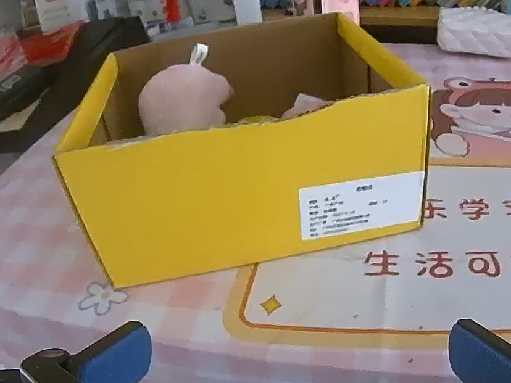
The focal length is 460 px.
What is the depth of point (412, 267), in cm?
31.4
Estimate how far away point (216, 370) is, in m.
0.284
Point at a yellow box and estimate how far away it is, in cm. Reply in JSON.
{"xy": [219, 198], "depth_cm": 28.8}
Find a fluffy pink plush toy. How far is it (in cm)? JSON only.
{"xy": [184, 95], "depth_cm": 37.6}
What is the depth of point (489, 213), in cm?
35.0
